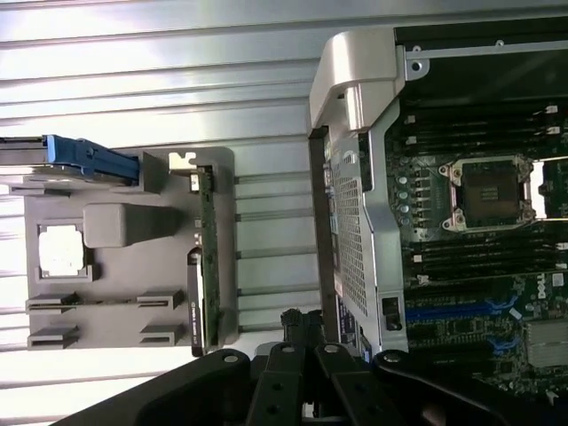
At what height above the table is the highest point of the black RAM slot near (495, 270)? 2.2 cm
